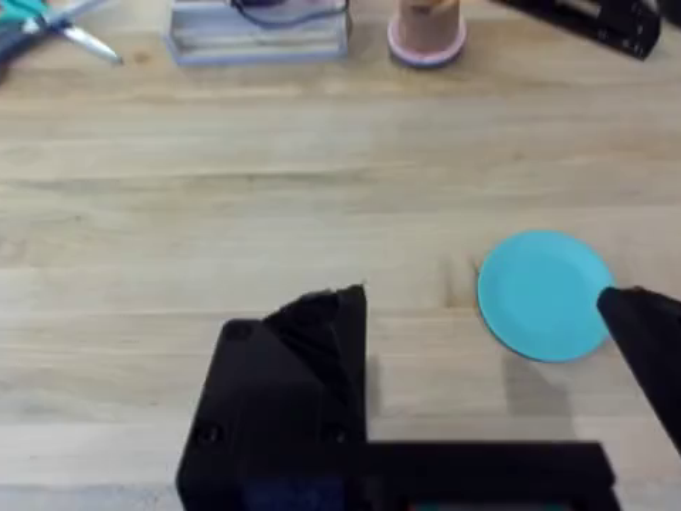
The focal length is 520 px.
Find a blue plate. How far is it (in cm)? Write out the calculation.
Pixel: (545, 277)
Opposite edges: (545, 232), (545, 361)
Apparent size = 361 − 232 = 129 px
Physical size ≈ 11.3 cm
Depth = focal length × physical size ÷ apparent size = 520 × 11.3 ÷ 129 = 45.6 cm
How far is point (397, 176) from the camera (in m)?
0.49
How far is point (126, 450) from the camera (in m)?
0.41
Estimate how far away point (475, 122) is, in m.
0.51
